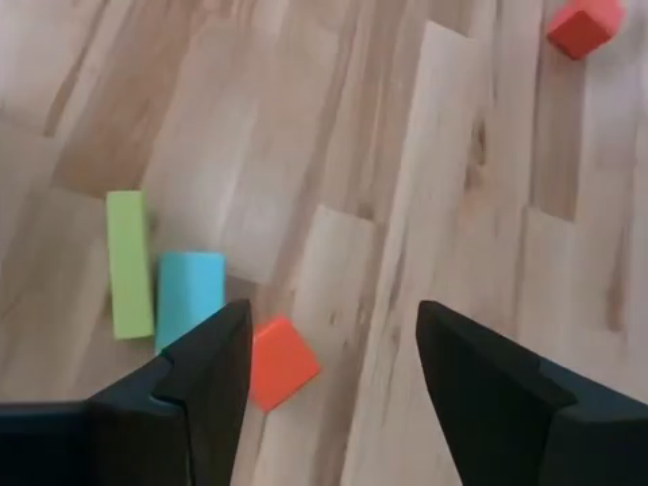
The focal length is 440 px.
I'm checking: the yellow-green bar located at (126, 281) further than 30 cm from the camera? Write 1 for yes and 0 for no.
0
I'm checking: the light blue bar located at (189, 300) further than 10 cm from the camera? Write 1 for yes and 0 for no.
1
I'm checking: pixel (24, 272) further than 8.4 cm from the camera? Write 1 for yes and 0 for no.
1
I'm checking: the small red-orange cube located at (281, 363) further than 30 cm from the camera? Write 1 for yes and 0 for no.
0
